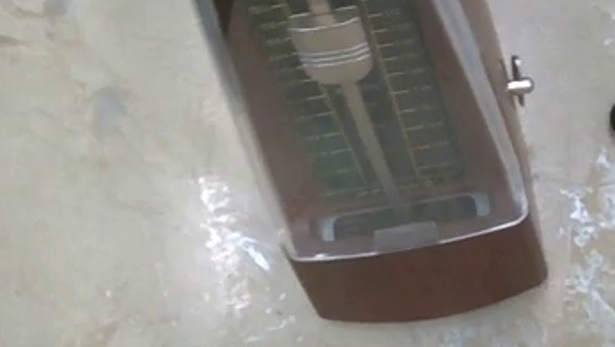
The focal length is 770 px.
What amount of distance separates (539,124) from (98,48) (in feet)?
0.646

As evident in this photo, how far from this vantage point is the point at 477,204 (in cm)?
23.2

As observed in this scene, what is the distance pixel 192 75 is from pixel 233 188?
0.056m

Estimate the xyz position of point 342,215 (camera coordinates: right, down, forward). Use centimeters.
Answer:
(1.1, 1.2, 22.9)

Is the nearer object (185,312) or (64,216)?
(185,312)

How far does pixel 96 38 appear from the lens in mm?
378

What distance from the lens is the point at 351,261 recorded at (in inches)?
9.89

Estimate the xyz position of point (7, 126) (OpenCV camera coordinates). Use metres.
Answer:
(-0.126, -0.018, 0.375)

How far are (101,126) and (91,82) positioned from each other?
2.2 cm

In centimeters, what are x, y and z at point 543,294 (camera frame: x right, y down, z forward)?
(9.2, 4.7, 29.2)

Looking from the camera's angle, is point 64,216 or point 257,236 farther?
point 64,216

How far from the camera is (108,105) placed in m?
0.366

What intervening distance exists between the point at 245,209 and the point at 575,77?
0.488ft

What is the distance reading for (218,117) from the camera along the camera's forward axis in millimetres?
352

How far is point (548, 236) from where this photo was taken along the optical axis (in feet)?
0.980

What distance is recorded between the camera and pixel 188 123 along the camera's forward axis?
354 mm

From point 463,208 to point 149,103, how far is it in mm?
175

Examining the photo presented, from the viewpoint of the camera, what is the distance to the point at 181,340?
1.066 feet

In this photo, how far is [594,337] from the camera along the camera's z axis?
0.282 meters
